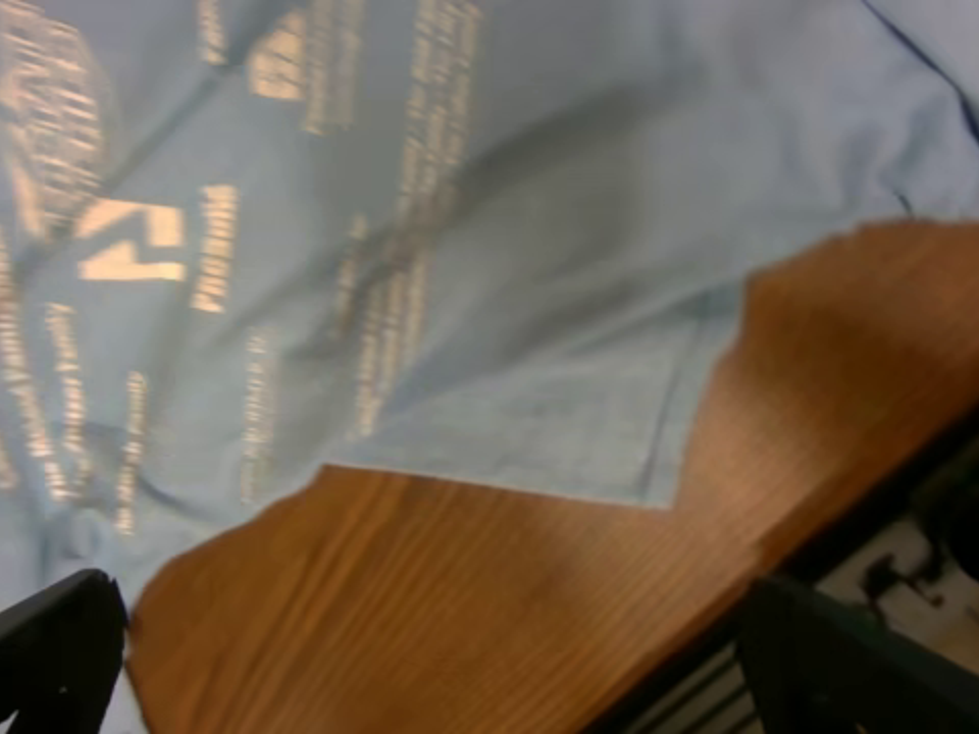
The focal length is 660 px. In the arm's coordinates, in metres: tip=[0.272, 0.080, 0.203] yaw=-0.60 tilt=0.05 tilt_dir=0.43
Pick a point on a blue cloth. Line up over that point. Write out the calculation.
Blue cloth: at (217, 243)
Going straight down, the gripper lands at: (421, 263)
Error right in the picture ≈ -0.088 m
Error up in the picture ≈ 0.009 m
Picture right, in the arm's axes = (cos(yaw), sin(yaw)) = (cos(-0.60), sin(-0.60)) = (0.825, -0.565)
Picture up, in the arm's axes = (-sin(yaw), cos(yaw)) = (0.565, 0.825)
Move = error right × picture right + error up × picture up = -0.088 × (0.825, -0.565) + 0.009 × (0.565, 0.825) = (-0.068, 0.057) m
Goal = tip + move = (0.272, 0.080) + (-0.068, 0.057) = (0.204, 0.137) m
Length of the move = √((-0.068)² + 0.057²) = 0.089 m
Lined up already (within 0.02 m)? 0.089 ≥ 0.02, so no
